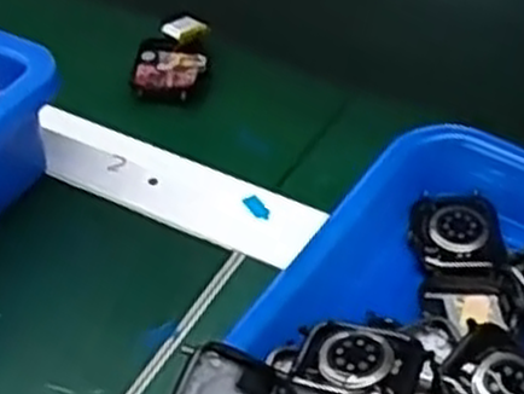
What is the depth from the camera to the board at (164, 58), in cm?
49.4
